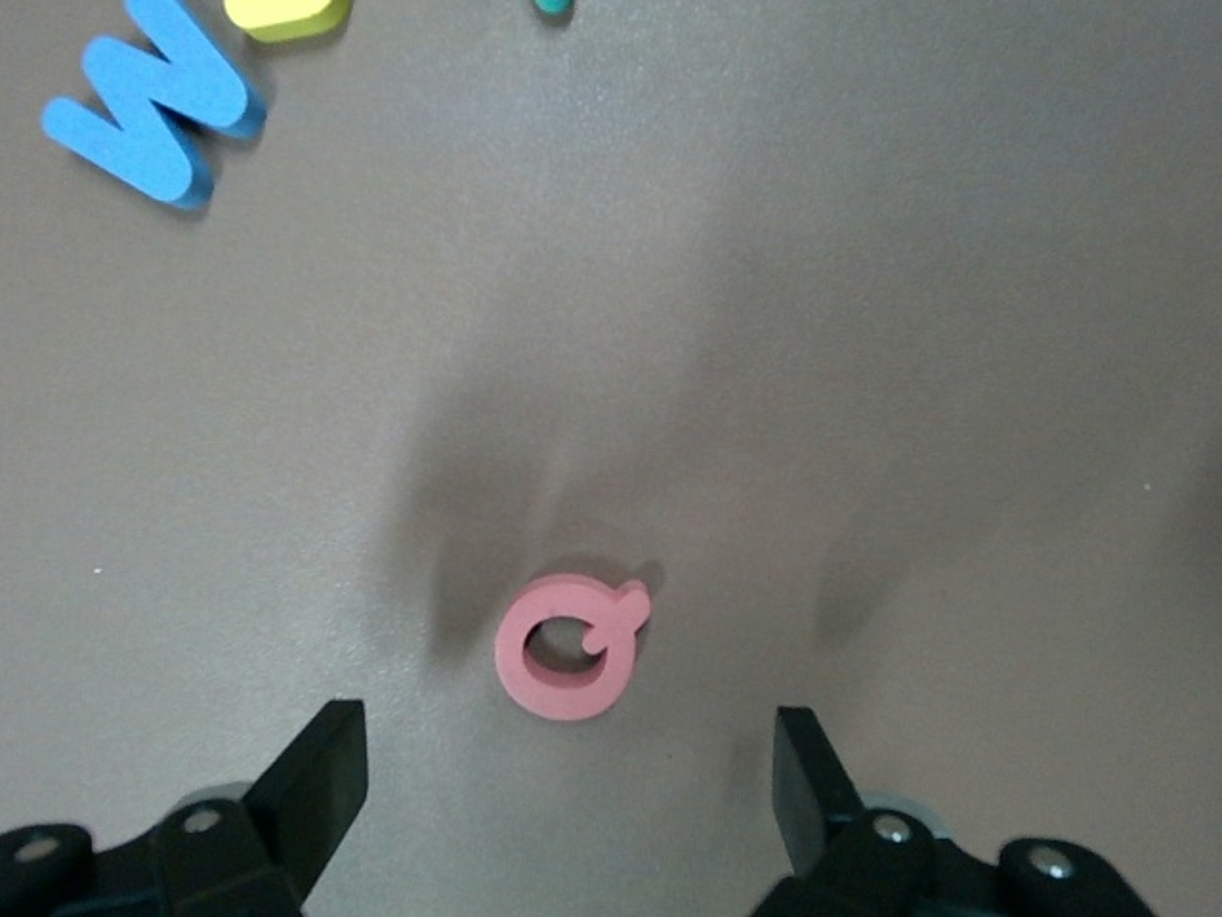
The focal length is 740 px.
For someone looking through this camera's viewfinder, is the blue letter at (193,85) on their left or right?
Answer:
left
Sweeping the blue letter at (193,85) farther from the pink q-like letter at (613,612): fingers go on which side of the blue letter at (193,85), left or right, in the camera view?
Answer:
right
